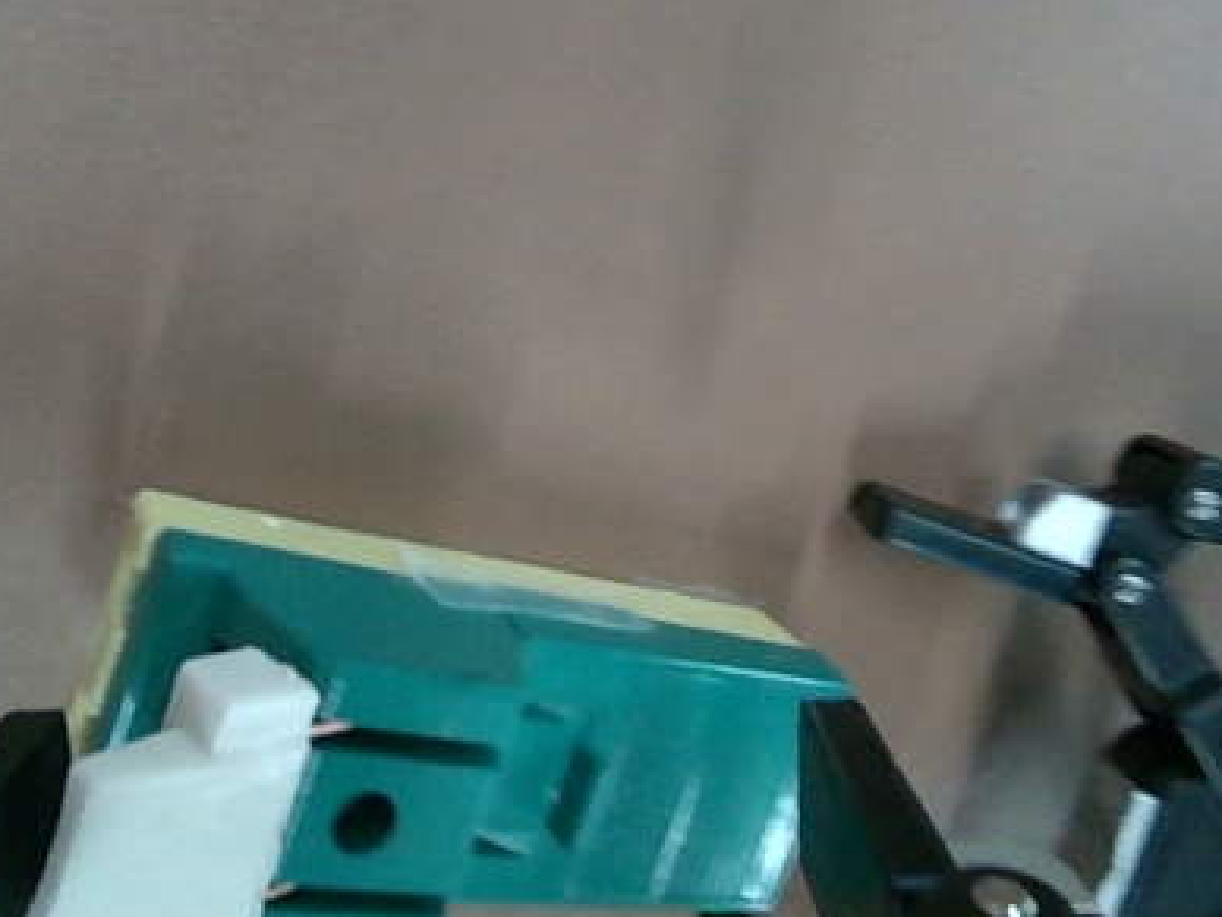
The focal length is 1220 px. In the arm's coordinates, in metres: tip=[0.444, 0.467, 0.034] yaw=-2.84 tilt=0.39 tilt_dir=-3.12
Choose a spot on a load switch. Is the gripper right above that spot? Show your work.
Load switch: at (546, 767)
Going straight down, the gripper lands at: (440, 723)
Error right in the picture ≈ 0.018 m
Error up in the picture ≈ -0.016 m
Picture right, in the arm's axes = (cos(yaw), sin(yaw)) = (cos(-2.84), sin(-2.84)) = (-0.955, -0.297)
Picture up, in the arm's axes = (-sin(yaw), cos(yaw)) = (0.297, -0.955)
Move = error right × picture right + error up × picture up = 0.018 × (-0.955, -0.297) + (-0.016) × (0.297, -0.955) = (-0.022, 0.010) m
Target = tip + move = (0.444, 0.467) + (-0.022, 0.010) = (0.422, 0.477) m
Length of the move = √((-0.022)² + 0.010²) = 0.024 m
Lined up (within 0.02 m)? 0.024 ≥ 0.02, so no
